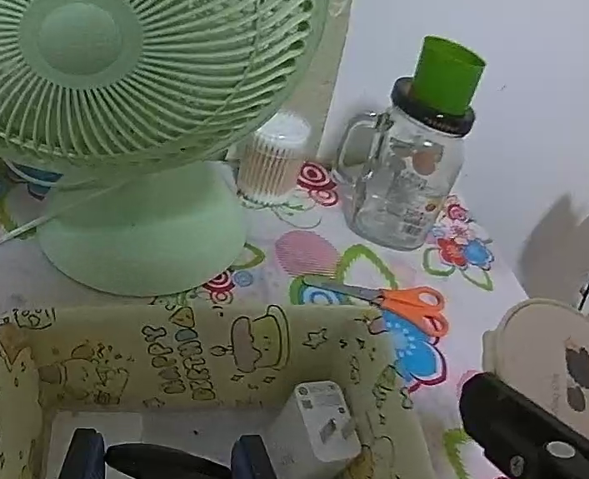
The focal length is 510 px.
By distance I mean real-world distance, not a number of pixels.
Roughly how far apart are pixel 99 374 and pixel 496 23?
0.54m

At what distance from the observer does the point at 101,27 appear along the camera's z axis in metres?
0.19

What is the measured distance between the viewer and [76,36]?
186 mm

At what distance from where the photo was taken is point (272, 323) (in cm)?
25.6

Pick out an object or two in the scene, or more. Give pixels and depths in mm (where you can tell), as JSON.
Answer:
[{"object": "yellow fabric bin", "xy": [399, 456], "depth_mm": 224}, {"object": "glass jar", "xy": [407, 173]}, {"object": "green fan", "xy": [103, 40], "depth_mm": 191}, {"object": "white charger", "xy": [320, 436], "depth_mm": 247}]

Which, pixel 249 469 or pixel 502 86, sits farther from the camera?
pixel 502 86

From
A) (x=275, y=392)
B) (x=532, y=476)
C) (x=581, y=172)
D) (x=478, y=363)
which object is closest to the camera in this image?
(x=532, y=476)

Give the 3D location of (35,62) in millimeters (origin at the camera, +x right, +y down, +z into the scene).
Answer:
(-105, -80, 191)

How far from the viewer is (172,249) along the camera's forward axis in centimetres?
38.3

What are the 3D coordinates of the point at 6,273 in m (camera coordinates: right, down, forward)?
(-0.218, 0.022, 0.346)

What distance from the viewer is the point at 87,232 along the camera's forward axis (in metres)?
0.37

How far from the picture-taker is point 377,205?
1.466ft

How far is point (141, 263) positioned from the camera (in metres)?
0.37

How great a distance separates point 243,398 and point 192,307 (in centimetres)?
8.0

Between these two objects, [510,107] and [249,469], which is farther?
[510,107]

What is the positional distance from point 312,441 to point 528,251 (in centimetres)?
72.9

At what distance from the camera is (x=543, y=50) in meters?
0.56

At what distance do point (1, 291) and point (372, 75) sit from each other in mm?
409
